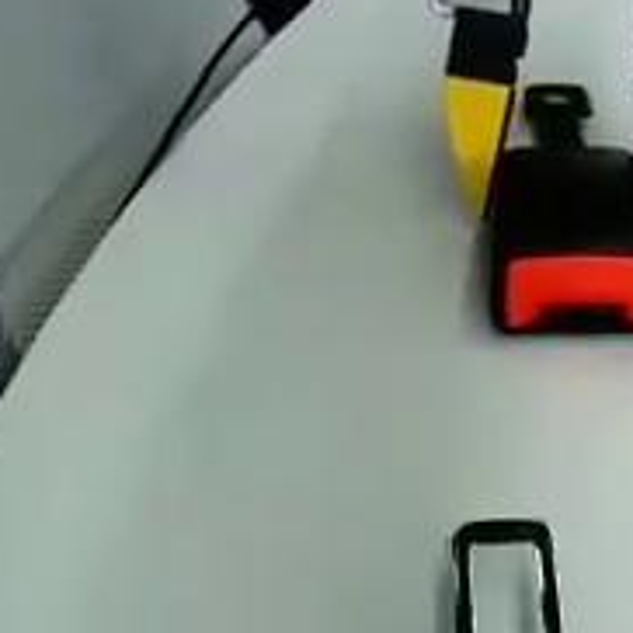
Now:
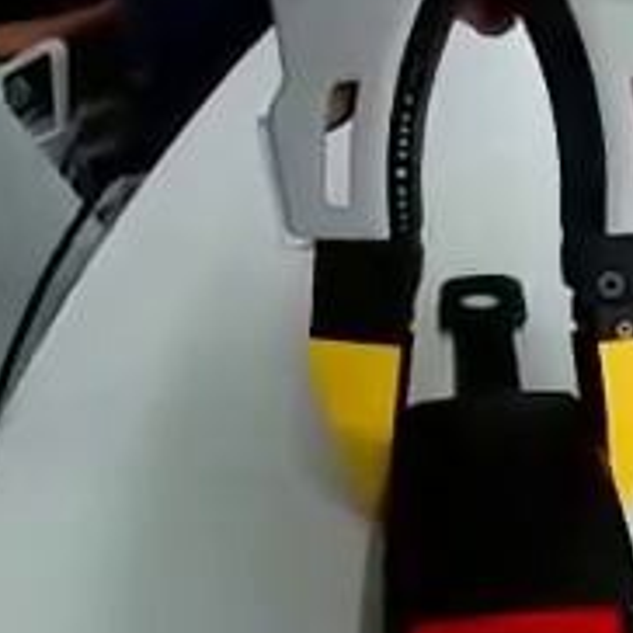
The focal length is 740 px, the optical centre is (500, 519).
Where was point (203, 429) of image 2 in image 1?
[340, 169]
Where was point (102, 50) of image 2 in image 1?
out of view
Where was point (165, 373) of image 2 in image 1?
[312, 134]
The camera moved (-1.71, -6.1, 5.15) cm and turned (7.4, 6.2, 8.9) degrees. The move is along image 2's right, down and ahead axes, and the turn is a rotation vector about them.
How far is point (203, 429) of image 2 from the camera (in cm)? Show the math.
In image 1: (340, 169)
Lens distortion: too large to triangulate
Depth by eye ≈ 21.3 cm
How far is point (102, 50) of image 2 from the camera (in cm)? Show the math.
In image 1: out of view, so can't triangulate
Depth by eye ≈ 126.9 cm
